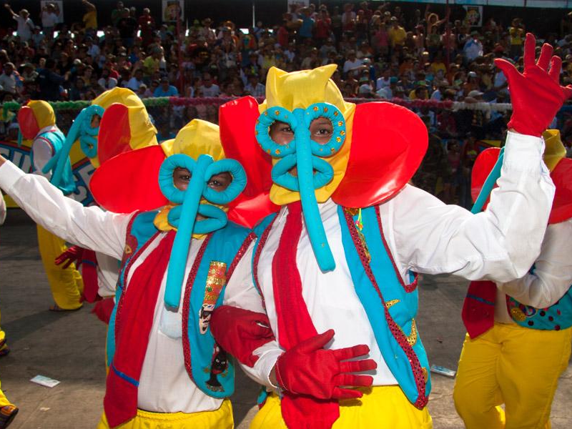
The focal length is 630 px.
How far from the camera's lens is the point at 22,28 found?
43.7ft

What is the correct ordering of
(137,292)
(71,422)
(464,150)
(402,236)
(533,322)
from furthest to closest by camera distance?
(464,150) → (71,422) → (533,322) → (137,292) → (402,236)

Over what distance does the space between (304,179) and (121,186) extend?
1092 mm

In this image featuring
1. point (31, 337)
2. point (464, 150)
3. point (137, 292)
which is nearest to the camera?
point (137, 292)

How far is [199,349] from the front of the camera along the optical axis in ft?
8.17

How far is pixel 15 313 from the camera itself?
5821 mm

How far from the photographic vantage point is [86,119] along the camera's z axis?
4475 mm

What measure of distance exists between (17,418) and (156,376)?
6.43 feet

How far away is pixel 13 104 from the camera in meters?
9.00

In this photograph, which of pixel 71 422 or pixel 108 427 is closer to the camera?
pixel 108 427

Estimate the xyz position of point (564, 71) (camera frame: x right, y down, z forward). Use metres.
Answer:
(5.30, -2.72, 12.10)

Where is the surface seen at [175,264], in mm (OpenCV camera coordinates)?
(-396, 180, 2257)

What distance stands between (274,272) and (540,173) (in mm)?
885

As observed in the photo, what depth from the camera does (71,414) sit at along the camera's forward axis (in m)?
4.02

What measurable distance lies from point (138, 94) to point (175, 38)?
3.46 metres

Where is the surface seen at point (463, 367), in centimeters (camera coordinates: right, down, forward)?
(90, 78, 323)

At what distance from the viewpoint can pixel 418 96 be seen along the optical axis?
33.7 ft

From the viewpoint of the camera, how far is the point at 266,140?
2.22 meters

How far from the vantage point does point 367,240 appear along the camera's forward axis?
81.4 inches

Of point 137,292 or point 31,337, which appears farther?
point 31,337

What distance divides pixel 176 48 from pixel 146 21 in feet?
3.97

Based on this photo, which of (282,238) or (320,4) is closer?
(282,238)

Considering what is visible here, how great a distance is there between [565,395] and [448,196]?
513 centimetres
